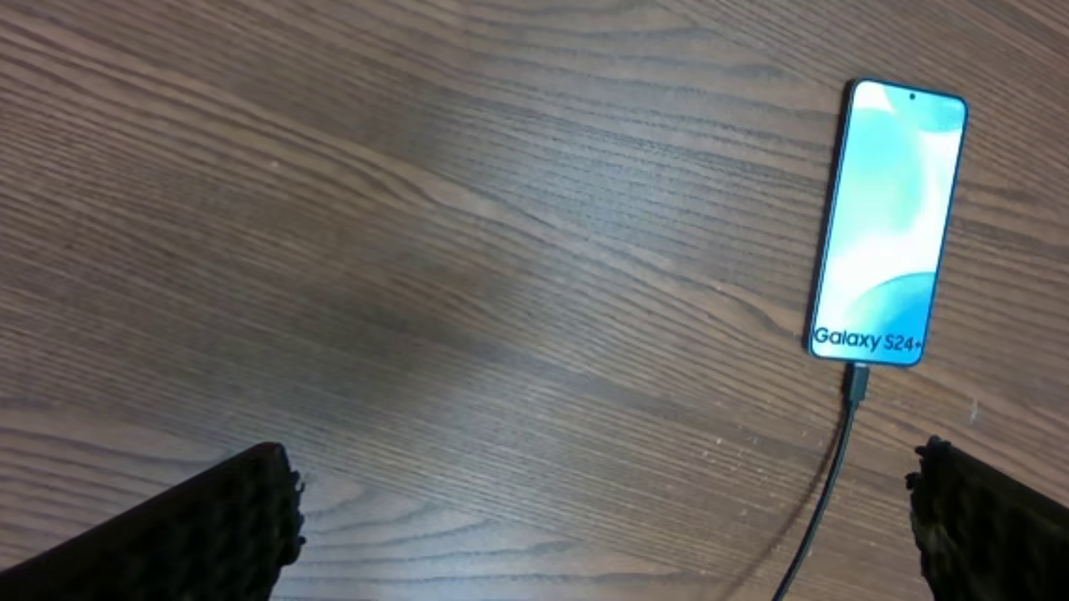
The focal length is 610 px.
How long is the phone from one end to the other? Answer in a sentence.
Answer: The maximum extent of the phone is roughly 0.16 m.
How much distance separates the camera from the phone? Answer in a sentence.
Answer: The depth of the phone is 0.34 m.
